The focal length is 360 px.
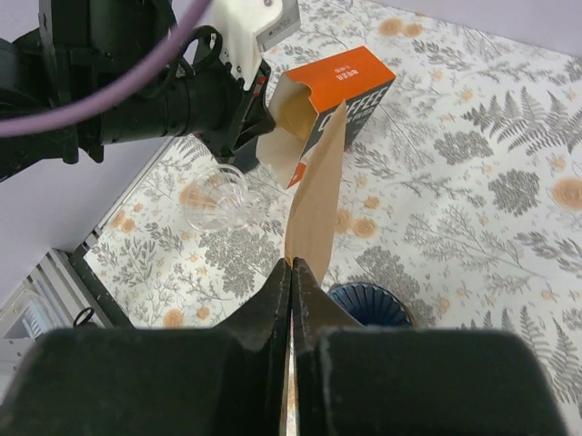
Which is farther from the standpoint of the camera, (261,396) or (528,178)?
(528,178)

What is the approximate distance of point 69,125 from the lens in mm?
223

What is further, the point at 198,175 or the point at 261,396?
the point at 198,175

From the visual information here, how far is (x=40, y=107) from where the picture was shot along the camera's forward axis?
0.213 meters

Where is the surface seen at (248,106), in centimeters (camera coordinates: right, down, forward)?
(-3.9, -9.9, 30.6)

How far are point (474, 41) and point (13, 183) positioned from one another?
31.23 inches

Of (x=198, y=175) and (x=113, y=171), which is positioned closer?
(x=198, y=175)

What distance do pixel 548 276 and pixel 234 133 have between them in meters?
0.383

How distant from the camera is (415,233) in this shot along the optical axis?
1.552 feet

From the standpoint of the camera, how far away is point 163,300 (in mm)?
583

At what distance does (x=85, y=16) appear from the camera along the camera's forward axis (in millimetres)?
206

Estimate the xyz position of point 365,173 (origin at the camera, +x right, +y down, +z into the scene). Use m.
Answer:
(0.105, -0.071, 0.529)

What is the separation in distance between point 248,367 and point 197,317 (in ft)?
1.773

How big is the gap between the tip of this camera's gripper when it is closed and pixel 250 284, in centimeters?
39.8

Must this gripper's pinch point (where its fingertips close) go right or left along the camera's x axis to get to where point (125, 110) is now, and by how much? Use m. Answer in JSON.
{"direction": "left", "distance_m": 0.117}

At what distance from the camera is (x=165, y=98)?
0.268m

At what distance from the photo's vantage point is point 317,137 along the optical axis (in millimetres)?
375

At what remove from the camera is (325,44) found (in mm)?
644

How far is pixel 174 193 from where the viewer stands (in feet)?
2.142

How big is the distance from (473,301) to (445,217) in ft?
0.364

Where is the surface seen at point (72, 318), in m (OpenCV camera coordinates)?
(-0.403, 0.175, 0.639)

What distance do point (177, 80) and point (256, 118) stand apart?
0.359 ft

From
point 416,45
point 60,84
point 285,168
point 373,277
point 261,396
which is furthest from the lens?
point 416,45

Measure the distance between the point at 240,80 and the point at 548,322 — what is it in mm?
408

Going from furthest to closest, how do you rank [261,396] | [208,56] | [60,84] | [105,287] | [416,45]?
[105,287], [416,45], [208,56], [60,84], [261,396]

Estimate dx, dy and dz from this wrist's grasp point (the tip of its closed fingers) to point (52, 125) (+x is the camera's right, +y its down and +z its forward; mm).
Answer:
(-141, -76, 58)

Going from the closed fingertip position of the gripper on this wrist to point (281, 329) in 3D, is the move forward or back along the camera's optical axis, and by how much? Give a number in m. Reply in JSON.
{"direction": "back", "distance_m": 0.073}
